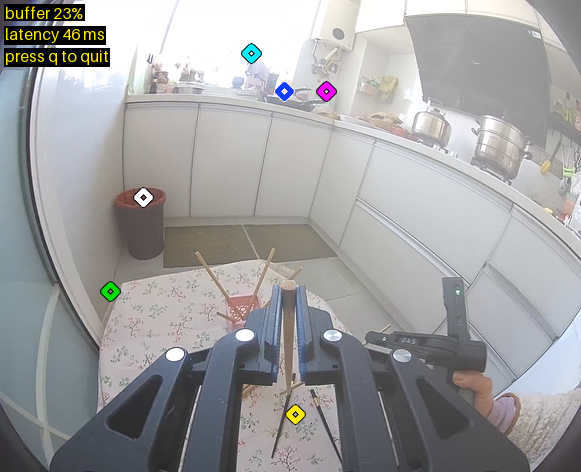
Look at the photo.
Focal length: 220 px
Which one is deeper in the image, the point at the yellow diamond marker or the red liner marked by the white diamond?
red liner marked by the white diamond

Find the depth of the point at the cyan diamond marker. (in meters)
1.305

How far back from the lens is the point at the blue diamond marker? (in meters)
1.509

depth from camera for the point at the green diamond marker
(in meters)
0.715

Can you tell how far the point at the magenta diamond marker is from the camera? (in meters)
1.526

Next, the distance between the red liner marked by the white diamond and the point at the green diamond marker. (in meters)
0.502

